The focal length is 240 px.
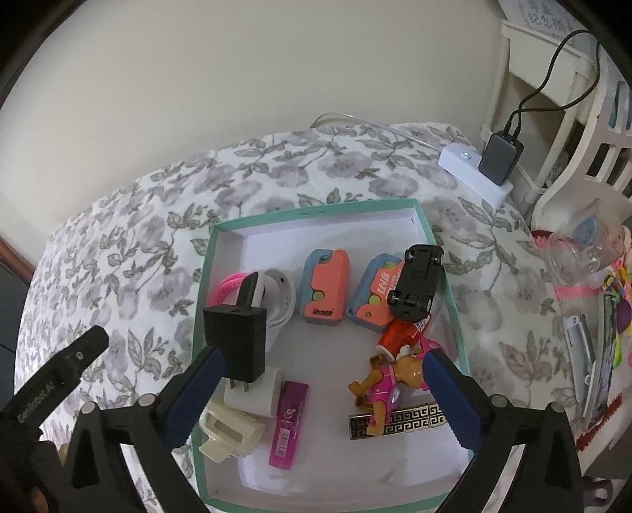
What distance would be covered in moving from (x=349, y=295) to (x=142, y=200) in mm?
434

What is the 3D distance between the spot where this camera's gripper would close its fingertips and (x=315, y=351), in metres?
0.08

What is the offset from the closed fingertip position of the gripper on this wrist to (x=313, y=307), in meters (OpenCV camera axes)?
(-0.007, -0.012, 0.076)

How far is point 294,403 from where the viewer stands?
179 mm

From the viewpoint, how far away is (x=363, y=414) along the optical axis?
167mm

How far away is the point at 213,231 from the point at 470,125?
548mm

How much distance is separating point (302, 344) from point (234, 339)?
0.246ft

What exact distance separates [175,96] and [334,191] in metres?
0.38

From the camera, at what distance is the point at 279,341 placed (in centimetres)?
21.5

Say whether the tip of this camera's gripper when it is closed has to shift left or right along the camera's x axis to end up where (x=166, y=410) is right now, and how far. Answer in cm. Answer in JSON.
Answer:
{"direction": "left", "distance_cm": 5.3}

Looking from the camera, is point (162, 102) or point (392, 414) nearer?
point (392, 414)

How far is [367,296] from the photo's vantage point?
8.12 inches

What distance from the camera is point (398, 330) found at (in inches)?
7.37

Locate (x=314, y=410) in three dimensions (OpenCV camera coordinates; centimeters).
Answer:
(-0.5, 11.2, 18.4)

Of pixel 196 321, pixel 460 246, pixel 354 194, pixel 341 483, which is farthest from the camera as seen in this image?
pixel 354 194

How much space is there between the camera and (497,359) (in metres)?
0.18

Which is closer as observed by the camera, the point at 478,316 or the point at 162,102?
the point at 478,316

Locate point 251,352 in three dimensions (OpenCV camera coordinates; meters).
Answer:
(-0.047, 0.050, 0.153)

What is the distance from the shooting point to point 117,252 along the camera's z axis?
309mm

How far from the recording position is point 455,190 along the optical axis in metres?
0.28

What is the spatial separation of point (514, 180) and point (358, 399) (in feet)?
1.49

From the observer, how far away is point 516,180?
1.021 ft

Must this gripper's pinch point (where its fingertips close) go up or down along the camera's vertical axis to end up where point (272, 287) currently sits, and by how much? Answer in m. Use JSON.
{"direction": "up", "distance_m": 0.027}

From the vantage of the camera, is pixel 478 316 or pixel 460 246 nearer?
pixel 478 316

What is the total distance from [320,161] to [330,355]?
270mm

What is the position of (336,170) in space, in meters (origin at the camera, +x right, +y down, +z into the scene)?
(0.023, -0.151, 0.317)

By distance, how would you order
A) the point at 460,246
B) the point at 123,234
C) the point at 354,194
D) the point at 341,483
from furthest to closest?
the point at 123,234
the point at 354,194
the point at 460,246
the point at 341,483
